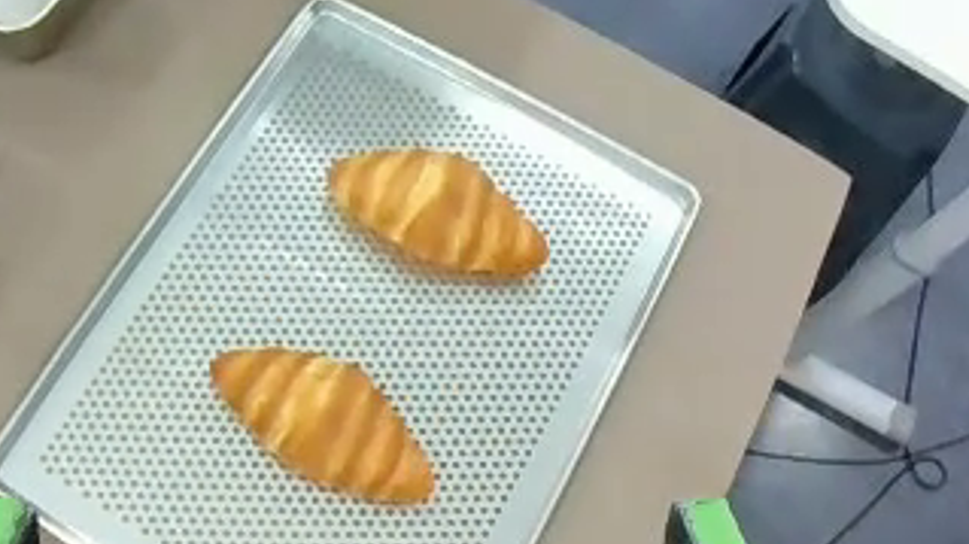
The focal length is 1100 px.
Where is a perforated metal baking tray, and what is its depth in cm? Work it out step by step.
Position in the image: (584, 217)
Edge pixels: (141, 234), (568, 478)
Apparent size = √((568 − 141)² + (478 − 234)²) = 492 px
Physical size ≈ 30.9 cm
Distance from the camera = focal length × physical size ÷ apparent size = 1100 × 30.9 ÷ 492 = 69.1 cm
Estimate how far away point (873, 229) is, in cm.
146.8
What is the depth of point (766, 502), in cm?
154.6
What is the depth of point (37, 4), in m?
0.769
